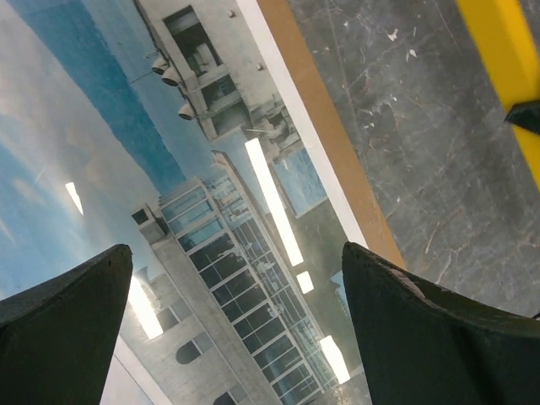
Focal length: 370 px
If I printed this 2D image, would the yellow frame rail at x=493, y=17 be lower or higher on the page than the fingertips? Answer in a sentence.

In the 2D image, the yellow frame rail at x=493, y=17 appears higher than the fingertips.

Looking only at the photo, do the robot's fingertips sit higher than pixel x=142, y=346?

Yes.

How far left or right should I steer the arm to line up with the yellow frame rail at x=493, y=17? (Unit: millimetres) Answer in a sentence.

The arm's lateral step to align the jaws with the yellow frame rail at x=493, y=17 is 160 mm right.

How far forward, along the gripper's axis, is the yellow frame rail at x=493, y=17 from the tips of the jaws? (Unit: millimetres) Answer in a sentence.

The approach depth from the fingertips to the yellow frame rail at x=493, y=17 is about 149 mm.

